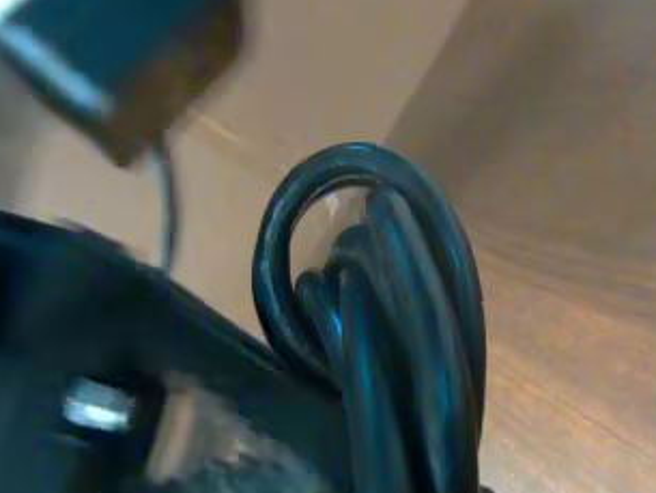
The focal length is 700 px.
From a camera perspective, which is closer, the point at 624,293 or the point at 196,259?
the point at 624,293

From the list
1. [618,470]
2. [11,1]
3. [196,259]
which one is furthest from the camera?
[196,259]

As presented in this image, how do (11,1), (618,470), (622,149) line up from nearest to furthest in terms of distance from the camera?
1. (11,1)
2. (618,470)
3. (622,149)

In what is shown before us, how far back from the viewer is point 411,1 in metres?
0.855

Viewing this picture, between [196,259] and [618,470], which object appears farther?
[196,259]

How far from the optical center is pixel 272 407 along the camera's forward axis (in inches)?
4.81

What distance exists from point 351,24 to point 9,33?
744mm

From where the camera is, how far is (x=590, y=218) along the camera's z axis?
1.432 ft

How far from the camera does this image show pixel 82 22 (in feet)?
0.451

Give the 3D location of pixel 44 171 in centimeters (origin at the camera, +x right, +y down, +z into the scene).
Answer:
(-28.6, -7.6, 77.3)

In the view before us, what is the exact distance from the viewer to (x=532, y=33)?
66.3 centimetres

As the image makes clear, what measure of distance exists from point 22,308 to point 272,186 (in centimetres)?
73.4

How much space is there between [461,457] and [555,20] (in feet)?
2.085

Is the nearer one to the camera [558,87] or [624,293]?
[624,293]

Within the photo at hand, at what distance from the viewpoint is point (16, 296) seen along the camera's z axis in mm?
111

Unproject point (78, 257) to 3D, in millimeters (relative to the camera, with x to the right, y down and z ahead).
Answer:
(-37, 2, 113)

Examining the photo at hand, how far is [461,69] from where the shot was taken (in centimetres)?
78.1

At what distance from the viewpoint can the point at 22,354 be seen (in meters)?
0.108

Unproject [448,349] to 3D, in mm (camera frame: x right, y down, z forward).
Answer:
(15, 13, 87)

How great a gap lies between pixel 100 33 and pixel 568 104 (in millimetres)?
468

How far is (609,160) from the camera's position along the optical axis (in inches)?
17.69

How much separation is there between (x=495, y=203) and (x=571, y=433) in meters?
0.241

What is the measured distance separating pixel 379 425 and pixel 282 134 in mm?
769
